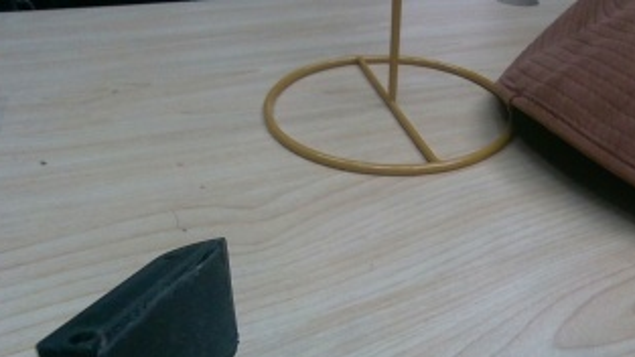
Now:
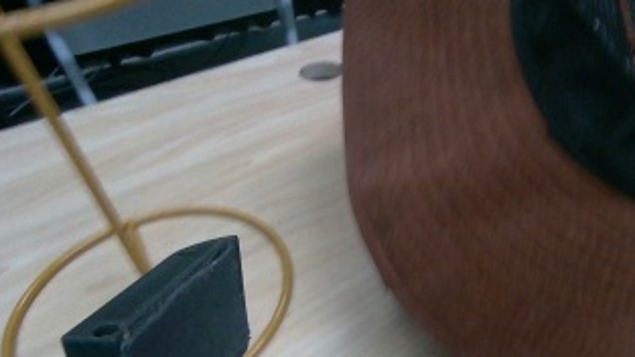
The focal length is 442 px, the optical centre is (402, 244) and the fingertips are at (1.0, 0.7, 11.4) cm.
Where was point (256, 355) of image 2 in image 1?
[484, 159]
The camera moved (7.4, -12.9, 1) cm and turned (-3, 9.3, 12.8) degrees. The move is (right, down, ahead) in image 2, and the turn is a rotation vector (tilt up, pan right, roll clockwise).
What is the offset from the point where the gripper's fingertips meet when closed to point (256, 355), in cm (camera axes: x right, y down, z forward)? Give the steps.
In image 1: (484, 159)
Lens distortion: small
Corrected for the turn = (484, 159) rotated by (3, -9.3, -12.8) degrees = (389, 128)
Disparity in y = 128 - 355 = -227 px
Pixels from centre = 128 - 244 = -116 px
Depth = (focal length · move down - pixels from centre · move ahead) / disparity = (442 · (-12.9) - (-116) · 1) / (-227) = (-5701.8 - (-116)) / (-227) = -5585.8 / (-227) = 24.6 cm
Right of the camera = (x - centre x) · depth / focal length = (256 - 402) · 24.6 / 442 = -8.1 cm
Down from the camera = (y - centre y) · depth / focal length = (355 - 244) · 24.6 / 442 = 6.2 cm
Offset = (right, down, depth) - fingertips = (-8.1, 6.2, 24.6) - (1.0, 0.7, 11.4) = (-9.1, 5.5, 13.2) cm
Would closing now pinch that exact spot? no
